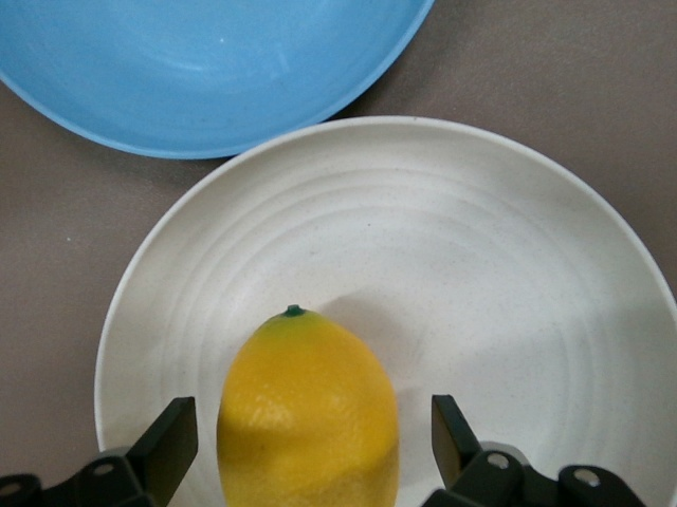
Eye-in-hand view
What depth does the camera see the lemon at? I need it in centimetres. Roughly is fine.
12 cm.

